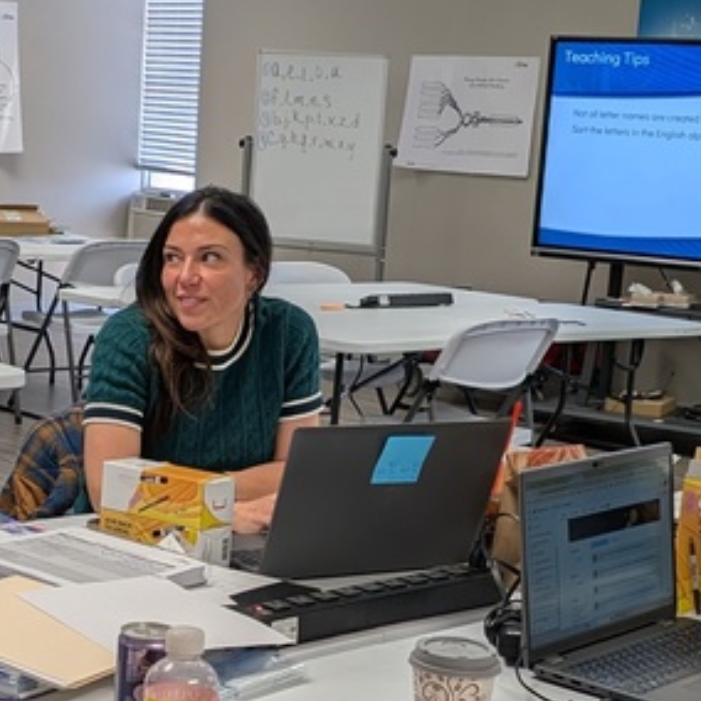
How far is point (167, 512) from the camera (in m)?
2.485
